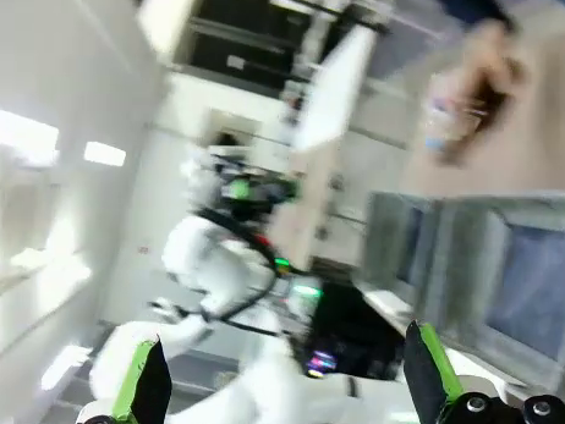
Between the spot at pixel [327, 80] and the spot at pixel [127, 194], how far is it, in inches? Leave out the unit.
147.2
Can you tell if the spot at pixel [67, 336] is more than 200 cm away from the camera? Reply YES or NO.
YES
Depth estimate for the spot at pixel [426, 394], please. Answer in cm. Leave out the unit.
11.6
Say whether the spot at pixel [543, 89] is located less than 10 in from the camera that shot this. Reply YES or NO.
NO
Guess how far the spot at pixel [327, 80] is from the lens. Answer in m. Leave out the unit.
2.545
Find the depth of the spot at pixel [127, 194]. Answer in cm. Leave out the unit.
548.7
